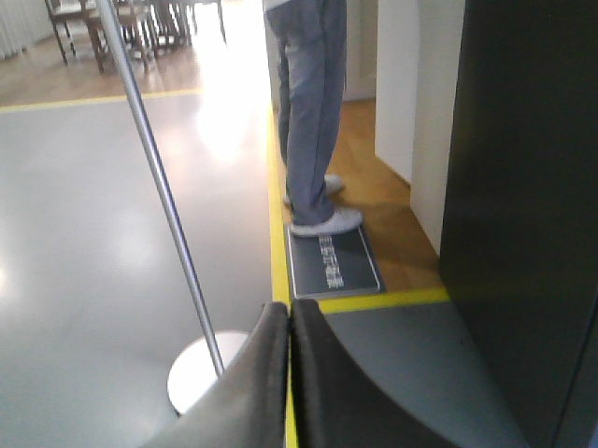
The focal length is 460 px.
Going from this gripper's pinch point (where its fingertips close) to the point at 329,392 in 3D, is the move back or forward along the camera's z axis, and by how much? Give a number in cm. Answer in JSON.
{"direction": "back", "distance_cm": 5.0}

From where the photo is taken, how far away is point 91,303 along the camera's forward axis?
1.527m

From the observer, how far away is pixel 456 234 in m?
1.247

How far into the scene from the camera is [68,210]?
2.084 metres

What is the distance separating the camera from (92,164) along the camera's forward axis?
2482 mm

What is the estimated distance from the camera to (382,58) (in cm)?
179.7

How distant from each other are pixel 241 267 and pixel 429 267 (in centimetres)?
63.0

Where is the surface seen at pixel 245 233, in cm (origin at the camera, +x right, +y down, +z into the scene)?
(-16.5, 11.5, 177.7)

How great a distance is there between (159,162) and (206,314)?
1.307 feet

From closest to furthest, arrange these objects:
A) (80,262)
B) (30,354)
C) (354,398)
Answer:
(354,398)
(30,354)
(80,262)

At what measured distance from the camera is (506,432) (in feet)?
3.323

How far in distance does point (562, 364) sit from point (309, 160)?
948 millimetres

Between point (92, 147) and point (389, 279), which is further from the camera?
point (92, 147)

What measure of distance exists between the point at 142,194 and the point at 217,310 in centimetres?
89.6

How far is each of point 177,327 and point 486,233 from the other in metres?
0.905

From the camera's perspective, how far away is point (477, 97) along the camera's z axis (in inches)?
40.79

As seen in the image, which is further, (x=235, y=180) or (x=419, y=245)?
(x=235, y=180)

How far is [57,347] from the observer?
4.512 ft

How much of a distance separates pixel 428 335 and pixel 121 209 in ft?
4.572

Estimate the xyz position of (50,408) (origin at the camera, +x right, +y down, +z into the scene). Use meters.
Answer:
(-0.612, 0.528, 1.196)

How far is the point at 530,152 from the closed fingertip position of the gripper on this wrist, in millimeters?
849

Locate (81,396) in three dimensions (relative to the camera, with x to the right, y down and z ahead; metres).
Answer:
(-0.543, 0.507, 1.220)

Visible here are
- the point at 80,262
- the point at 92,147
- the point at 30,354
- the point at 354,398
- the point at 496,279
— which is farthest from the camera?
the point at 92,147

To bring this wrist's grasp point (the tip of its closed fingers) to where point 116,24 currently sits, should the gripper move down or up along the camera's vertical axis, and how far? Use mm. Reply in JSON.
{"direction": "up", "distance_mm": 306}

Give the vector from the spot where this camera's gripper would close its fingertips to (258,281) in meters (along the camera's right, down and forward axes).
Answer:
(-0.099, 0.228, 1.414)

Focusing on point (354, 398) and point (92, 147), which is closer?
point (354, 398)

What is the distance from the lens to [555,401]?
0.833 meters
